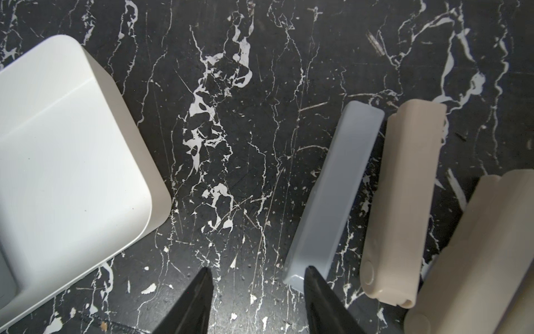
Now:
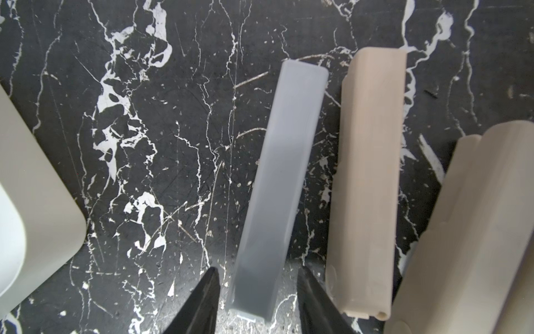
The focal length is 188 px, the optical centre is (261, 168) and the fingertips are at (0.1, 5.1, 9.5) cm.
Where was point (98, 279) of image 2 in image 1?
[176, 246]
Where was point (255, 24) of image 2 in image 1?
[320, 63]
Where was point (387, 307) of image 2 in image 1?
[413, 297]
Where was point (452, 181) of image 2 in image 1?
[472, 210]
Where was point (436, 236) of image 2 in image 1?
[455, 251]
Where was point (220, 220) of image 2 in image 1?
[278, 213]
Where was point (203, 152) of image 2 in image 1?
[269, 158]
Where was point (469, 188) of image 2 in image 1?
[487, 216]
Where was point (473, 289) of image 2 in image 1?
[484, 292]
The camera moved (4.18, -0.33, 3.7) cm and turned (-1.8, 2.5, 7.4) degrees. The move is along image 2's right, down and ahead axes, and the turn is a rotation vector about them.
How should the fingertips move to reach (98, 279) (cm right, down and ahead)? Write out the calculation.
In image 1: (176, 246)
Lens distortion: small
With the camera's turn undone = (176, 246) rotated by (1.8, -2.5, -7.4) degrees = (178, 251)
Shift in x = 178 - 98 = 80 px
Pixels from centre = 178 - 261 = -83 px
Depth = (focal length · move right - pixels from centre · move ahead) / shift = (188 · 4.18 - (-83) · 3.7) / 80 = (785.84 - (-307.1)) / 80 = 1092.94 / 80 = 13.7 cm
Right of the camera ≈ -12.0 cm
Down from the camera ≈ 7.6 cm
From the fingertips = (right, down, depth) - fingertips = (-12.0, 7.6, 13.7) - (0.1, 5.1, 9.5) = (-12.1, 2.5, 4.2) cm
Between the fingers? no
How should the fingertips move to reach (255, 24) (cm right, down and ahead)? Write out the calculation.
In image 1: (320, 63)
Lens distortion: small
With the camera's turn undone = (320, 63) rotated by (1.8, -2.5, -7.4) degrees = (298, 50)
Shift in x = 298 - 255 = 43 px
Pixels from centre = 298 - 261 = 37 px
Depth = (focal length · move right - pixels from centre · move ahead) / shift = (188 · 4.18 - 37 · 3.7) / 43 = (785.84 - 136.9) / 43 = 648.94 / 43 = 15.1 cm
Right of the camera ≈ -0.4 cm
Down from the camera ≈ -10.8 cm
From the fingertips = (right, down, depth) - fingertips = (-0.4, -10.8, 15.1) - (0.1, 5.1, 9.5) = (-0.5, -15.9, 5.6) cm
Between the fingers? no
